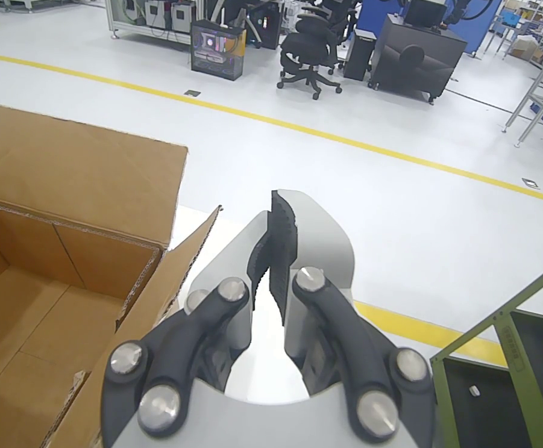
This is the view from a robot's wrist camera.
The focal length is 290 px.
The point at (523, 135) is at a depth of 2.68 m.
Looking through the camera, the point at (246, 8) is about 2.96 m away.
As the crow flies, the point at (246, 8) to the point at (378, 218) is 2.79 m.
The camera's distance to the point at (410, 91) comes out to 3.25 m.
